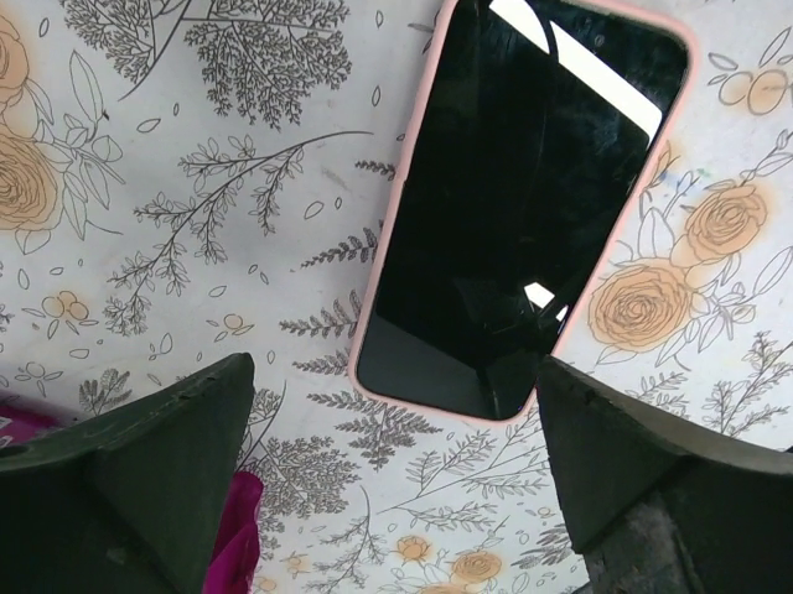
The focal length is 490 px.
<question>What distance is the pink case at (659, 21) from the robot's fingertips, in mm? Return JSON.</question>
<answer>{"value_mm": 123}</answer>
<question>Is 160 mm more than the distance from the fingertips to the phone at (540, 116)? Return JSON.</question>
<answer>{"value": true}</answer>
